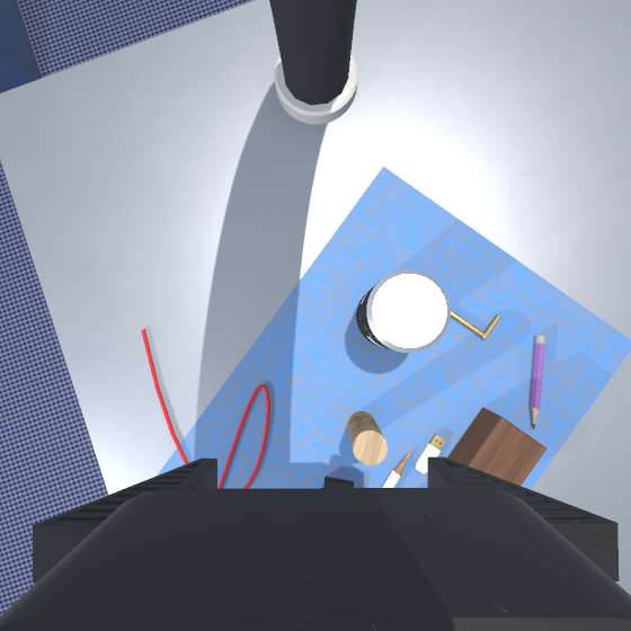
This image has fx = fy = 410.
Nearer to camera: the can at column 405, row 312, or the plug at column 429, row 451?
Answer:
The can.
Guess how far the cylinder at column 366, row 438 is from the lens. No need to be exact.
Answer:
35 cm.
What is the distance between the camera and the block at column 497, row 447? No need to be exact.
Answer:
38 cm.
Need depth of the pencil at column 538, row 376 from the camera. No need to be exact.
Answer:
42 cm.
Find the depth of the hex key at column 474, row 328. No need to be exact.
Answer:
43 cm.
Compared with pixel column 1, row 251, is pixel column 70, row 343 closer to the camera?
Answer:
Yes.
